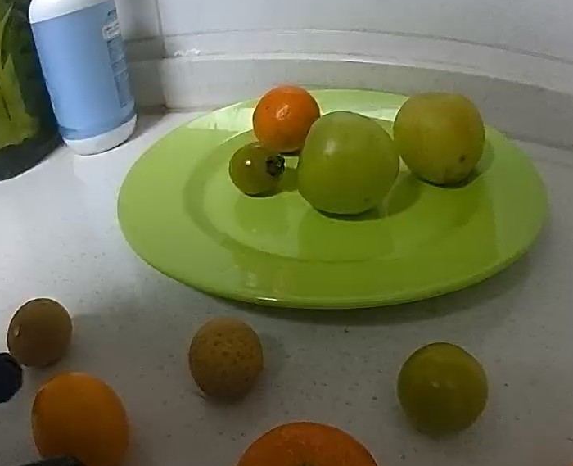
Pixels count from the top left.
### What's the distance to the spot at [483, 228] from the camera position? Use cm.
21.8

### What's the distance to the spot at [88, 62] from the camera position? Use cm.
31.5

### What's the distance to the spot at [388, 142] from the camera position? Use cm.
23.0

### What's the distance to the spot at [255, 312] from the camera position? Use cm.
20.3

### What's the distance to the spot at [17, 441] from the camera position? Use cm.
16.0

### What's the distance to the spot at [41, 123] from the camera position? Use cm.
35.5

